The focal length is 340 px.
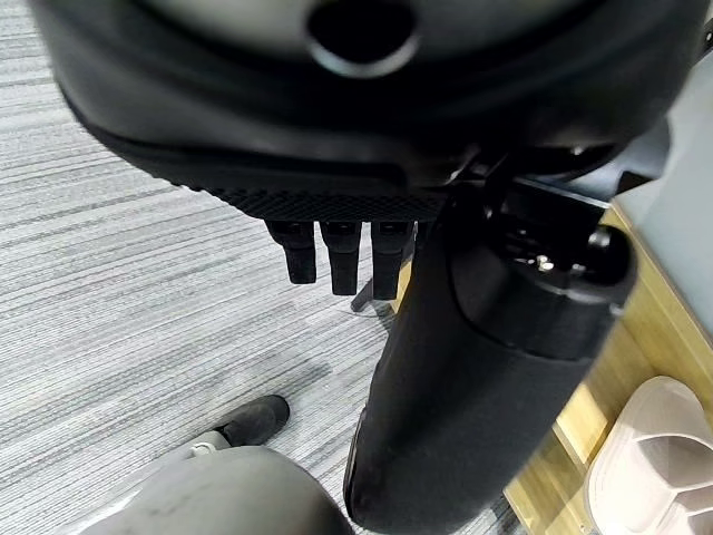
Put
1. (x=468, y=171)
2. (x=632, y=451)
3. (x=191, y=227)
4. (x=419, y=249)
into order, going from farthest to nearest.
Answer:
(x=191, y=227) → (x=632, y=451) → (x=419, y=249) → (x=468, y=171)

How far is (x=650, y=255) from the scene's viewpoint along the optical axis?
491mm

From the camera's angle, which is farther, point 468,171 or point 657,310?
point 657,310

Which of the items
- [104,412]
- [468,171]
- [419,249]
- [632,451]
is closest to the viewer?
[468,171]

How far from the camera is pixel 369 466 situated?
0.288 ft

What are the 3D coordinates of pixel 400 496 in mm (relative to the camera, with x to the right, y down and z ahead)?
(7, 53, 84)

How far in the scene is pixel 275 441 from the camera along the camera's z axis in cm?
53.7

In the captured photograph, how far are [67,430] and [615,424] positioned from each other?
2.349 feet

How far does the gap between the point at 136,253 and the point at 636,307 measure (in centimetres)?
76.8

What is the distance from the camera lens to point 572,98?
1.77 inches

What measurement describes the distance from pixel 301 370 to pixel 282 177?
557 mm

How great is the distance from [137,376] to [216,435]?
0.485 ft

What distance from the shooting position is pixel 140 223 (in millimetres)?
561

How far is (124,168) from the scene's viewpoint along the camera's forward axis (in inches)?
22.64

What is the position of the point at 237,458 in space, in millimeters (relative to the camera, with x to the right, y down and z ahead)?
(-44, 59, 113)

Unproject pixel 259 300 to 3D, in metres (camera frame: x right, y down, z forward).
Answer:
(-0.195, 0.034, 0.588)

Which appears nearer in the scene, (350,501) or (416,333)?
(416,333)

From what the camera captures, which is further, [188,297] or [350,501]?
[188,297]

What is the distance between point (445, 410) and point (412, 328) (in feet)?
0.05

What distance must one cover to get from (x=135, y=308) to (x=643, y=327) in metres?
0.76

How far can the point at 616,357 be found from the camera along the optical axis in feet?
1.49

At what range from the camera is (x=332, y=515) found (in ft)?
0.35

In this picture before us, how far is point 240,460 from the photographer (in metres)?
0.11
